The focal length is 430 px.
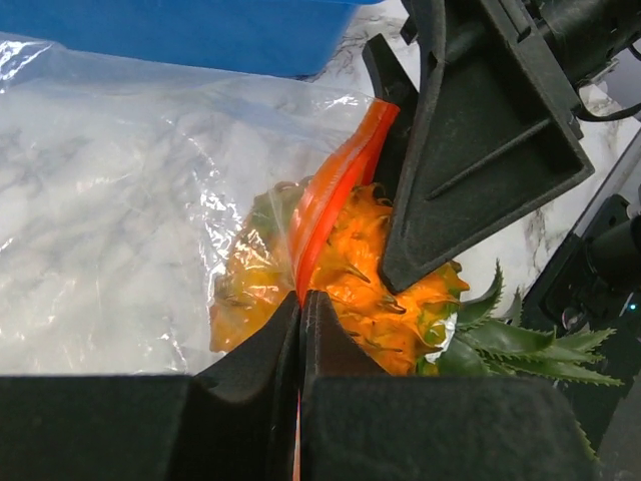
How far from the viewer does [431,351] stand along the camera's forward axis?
16.3cm

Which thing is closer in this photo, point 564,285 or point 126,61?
point 126,61

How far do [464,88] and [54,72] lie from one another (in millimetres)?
371

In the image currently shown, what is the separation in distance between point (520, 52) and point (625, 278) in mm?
375

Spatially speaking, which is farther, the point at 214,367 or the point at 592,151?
the point at 592,151

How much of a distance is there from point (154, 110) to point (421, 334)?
1.125ft

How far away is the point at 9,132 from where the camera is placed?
360 mm

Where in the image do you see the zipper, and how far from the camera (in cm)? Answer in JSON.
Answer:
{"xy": [334, 191], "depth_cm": 15.8}

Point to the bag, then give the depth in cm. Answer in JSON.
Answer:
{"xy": [49, 180], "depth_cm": 35.2}

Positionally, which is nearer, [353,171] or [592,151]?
[353,171]

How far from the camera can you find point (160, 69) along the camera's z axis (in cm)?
41.3

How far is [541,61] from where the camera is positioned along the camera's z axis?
149 mm

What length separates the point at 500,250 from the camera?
435 millimetres

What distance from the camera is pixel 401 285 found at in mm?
160

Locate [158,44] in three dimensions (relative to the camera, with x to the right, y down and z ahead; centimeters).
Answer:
(-13.5, -16.4, 36.5)

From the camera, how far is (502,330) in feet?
0.624

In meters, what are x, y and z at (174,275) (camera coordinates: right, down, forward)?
(-0.116, 0.028, 0.346)

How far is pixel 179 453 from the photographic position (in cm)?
3.3

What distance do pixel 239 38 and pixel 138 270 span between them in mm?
216
